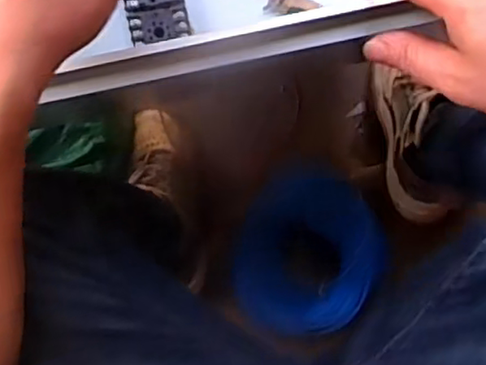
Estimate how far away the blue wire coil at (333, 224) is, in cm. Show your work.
Opposite edges: (309, 168), (309, 334)
True size: about 23.0 cm
Apparent size = 334 - 168 = 166 px
Focal length: about 620 px
Distance from the camera = focal length * true size / apparent size = 620 * 23.0 / 166 = 85.9 cm
